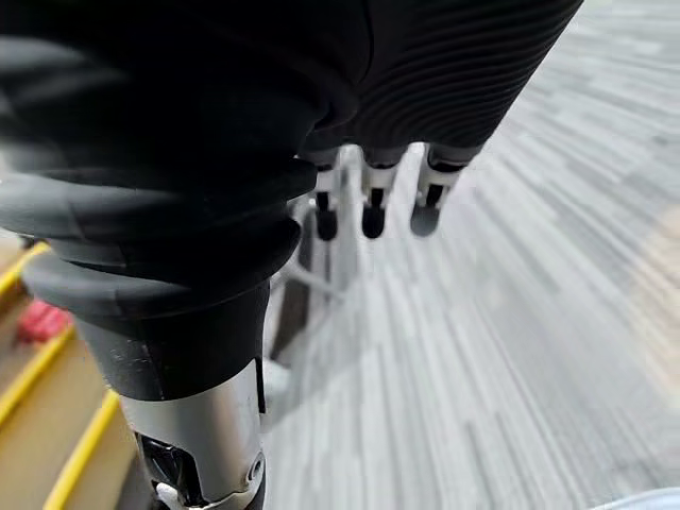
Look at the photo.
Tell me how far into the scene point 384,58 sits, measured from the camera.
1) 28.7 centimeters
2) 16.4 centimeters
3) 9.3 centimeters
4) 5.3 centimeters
4

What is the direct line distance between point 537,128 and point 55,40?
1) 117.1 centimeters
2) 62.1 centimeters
1

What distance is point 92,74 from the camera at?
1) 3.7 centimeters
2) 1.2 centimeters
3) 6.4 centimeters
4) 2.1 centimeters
1

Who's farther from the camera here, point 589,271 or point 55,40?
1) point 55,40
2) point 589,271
2

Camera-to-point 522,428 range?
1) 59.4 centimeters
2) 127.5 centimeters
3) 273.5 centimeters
1

